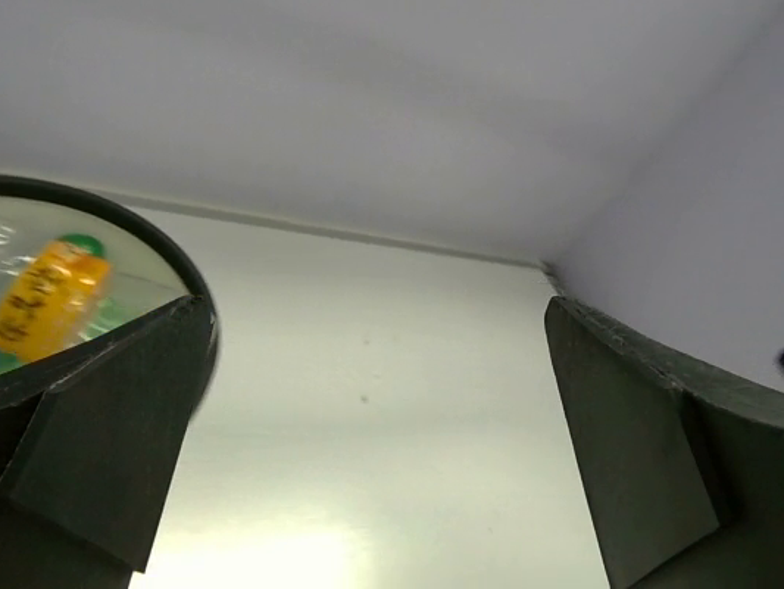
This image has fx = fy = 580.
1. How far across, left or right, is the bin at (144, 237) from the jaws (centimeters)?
15.1 centimeters to the left
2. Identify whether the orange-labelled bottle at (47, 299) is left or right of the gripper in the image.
left
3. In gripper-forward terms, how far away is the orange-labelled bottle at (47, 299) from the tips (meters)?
0.058 meters
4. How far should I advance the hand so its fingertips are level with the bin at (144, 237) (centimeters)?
14.7 centimeters
